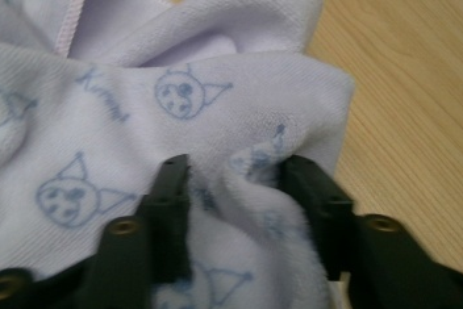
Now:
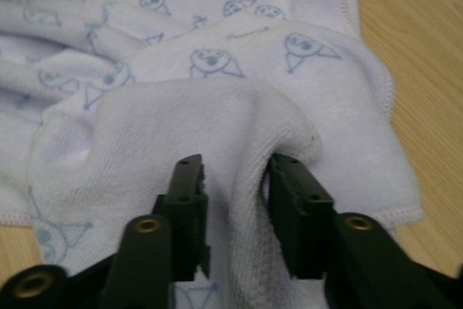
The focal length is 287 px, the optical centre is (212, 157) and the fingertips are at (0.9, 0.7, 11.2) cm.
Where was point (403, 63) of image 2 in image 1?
[401, 98]
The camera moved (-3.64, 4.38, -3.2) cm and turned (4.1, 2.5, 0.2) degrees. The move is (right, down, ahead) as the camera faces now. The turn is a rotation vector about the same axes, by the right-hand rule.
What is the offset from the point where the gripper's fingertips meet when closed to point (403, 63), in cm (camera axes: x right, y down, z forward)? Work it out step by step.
Match in image 1: (401, 98)
Lens distortion: small
With the camera's turn undone = (401, 98) rotated by (-4.1, -2.5, -0.2) degrees = (381, 120)
Disparity in y = 120 − 63 = 57 px
Pixels from centre = 120 − 157 = -37 px
Depth = (focal length × move down − pixels from centre × move ahead) / disparity = (287 × 4.38 − (-37) × (-3.2)) / 57 = (1257.06 − 118.4) / 57 = 1138.66 / 57 = 20.0 cm
Right of the camera = (x − centre x) × depth / focal length = (403 − 212) × 20.0 / 287 = 13.3 cm
Down from the camera = (y − centre y) × depth / focal length = (63 − 157) × 20.0 / 287 = -6.6 cm
Offset = (right, down, depth) − fingertips = (13.3, -6.6, 20.0) − (0.9, 0.7, 11.2) = (12.4, -7.3, 8.8) cm
Would the fingertips close on that exact spot? no
